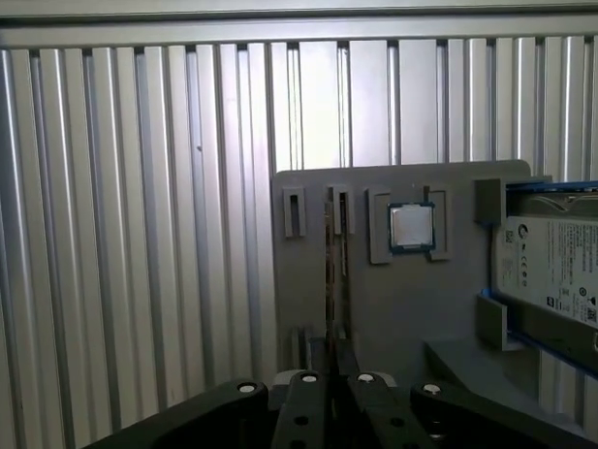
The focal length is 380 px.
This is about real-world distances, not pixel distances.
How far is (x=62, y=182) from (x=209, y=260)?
0.129 meters

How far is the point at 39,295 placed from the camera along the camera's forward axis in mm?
304

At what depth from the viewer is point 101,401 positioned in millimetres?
311

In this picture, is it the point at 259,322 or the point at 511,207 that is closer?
the point at 511,207

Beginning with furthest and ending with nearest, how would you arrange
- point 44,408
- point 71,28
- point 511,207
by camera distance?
point 44,408
point 71,28
point 511,207

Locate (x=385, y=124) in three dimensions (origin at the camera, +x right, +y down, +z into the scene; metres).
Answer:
(0.068, -0.078, 0.301)

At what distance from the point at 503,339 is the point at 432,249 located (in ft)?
0.262

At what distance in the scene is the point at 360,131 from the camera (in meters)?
0.301

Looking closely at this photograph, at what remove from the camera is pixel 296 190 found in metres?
0.279

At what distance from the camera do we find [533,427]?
0.270ft

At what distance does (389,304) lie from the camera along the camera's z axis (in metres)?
0.301

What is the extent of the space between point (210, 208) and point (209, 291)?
66 mm

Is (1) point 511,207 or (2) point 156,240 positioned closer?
(1) point 511,207

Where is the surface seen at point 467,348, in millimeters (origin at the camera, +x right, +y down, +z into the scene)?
(130, 96, 292)

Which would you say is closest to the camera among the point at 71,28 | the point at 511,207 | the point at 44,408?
the point at 511,207

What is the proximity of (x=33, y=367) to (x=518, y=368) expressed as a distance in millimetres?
399

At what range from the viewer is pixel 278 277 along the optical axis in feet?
0.981

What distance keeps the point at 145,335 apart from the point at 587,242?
12.19 inches

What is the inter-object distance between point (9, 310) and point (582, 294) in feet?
1.322

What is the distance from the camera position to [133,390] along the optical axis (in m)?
0.311

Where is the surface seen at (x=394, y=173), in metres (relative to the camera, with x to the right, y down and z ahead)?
(0.073, -0.039, 0.293)

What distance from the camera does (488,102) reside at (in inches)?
11.91
